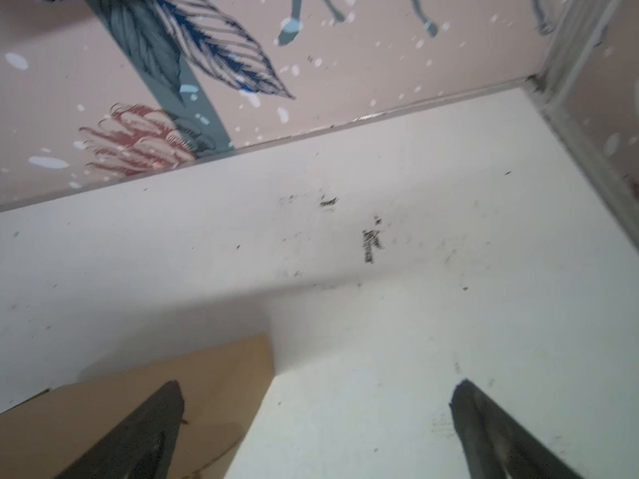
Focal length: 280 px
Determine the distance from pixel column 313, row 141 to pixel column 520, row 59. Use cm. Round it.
I'd say 36 cm.
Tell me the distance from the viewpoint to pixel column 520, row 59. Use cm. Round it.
It's about 45 cm away.
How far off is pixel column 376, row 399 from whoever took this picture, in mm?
That's 292 mm.
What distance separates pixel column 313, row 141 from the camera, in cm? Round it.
49 cm from the camera.
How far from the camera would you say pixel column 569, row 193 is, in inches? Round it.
That's 14 in.
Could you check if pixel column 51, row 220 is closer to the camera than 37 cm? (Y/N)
N
